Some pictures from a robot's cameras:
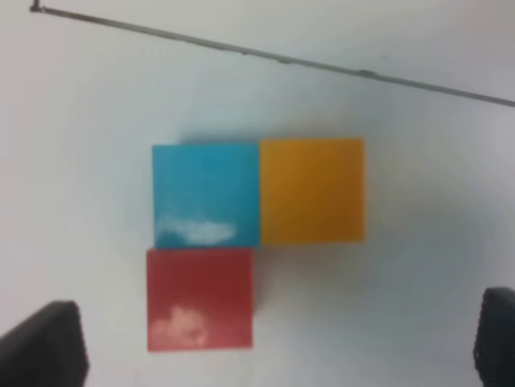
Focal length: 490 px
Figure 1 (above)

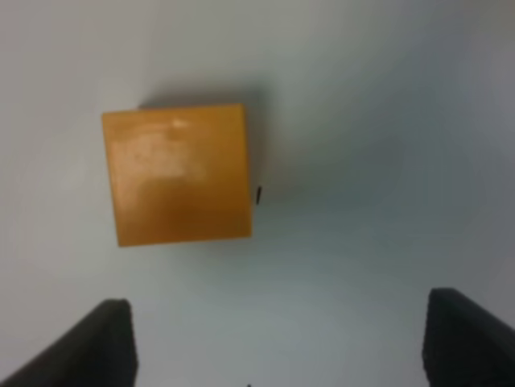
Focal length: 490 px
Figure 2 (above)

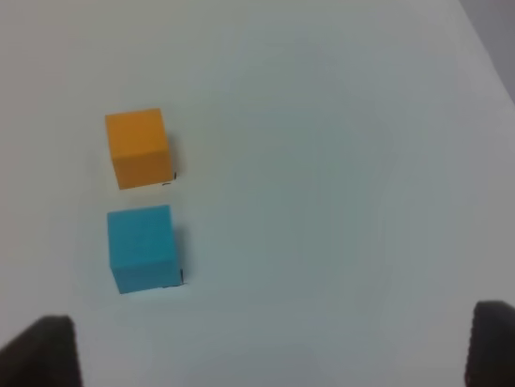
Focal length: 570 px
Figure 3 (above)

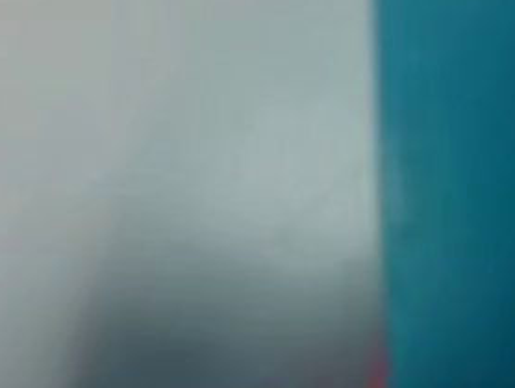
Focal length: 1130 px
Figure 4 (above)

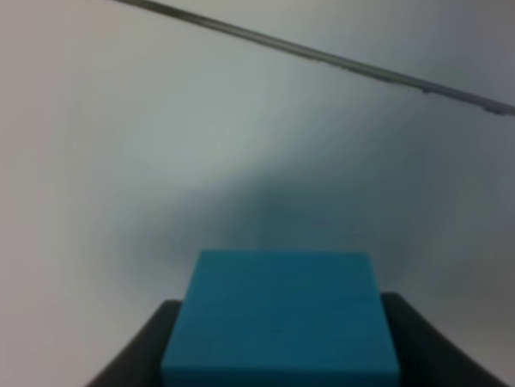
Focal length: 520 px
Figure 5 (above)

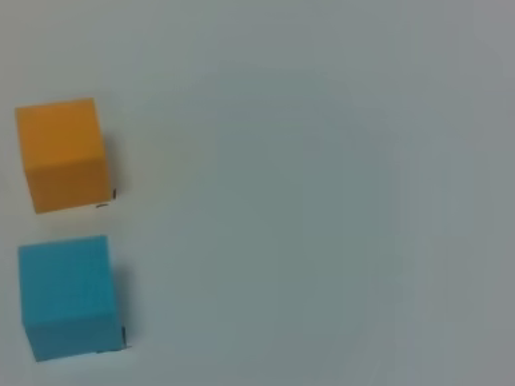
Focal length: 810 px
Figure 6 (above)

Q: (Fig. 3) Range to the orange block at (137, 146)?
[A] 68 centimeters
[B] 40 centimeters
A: [B]
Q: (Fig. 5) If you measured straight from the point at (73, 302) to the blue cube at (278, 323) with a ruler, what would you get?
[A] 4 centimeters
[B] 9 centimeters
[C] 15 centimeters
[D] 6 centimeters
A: [B]
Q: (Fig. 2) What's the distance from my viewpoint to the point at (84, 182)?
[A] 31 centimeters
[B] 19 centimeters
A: [B]
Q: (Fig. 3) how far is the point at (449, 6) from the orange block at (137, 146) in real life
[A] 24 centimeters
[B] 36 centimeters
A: [B]
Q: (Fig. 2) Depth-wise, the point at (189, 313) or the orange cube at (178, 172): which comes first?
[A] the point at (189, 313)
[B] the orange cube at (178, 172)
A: [B]
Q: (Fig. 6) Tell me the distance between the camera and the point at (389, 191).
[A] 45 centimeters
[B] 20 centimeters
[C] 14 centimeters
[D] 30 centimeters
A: [A]
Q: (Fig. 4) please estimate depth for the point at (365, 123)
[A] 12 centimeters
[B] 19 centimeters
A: [A]
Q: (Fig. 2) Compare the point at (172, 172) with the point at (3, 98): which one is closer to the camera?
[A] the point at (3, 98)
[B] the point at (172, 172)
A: [B]
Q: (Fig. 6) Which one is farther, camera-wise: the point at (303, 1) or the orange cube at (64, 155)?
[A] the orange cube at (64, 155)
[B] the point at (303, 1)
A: [B]
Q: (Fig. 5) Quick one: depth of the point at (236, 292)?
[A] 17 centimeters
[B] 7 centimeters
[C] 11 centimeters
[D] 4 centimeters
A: [C]
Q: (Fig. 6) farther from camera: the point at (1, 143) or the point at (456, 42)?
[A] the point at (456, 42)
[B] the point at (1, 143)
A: [A]
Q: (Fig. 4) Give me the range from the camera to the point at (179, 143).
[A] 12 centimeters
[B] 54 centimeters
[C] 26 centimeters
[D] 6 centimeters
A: [A]
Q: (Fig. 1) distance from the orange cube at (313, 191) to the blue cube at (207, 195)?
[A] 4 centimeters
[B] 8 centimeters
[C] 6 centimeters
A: [A]
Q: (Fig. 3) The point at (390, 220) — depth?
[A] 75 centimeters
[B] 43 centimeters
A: [B]
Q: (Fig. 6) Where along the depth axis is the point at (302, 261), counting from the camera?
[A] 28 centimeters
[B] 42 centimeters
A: [B]
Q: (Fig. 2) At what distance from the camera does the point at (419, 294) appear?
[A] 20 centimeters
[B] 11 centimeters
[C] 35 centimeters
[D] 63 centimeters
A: [A]
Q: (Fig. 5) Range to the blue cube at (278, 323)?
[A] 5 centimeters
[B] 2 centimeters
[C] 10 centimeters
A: [C]
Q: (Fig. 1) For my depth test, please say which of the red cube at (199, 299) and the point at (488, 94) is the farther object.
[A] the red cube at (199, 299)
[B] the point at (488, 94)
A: [B]
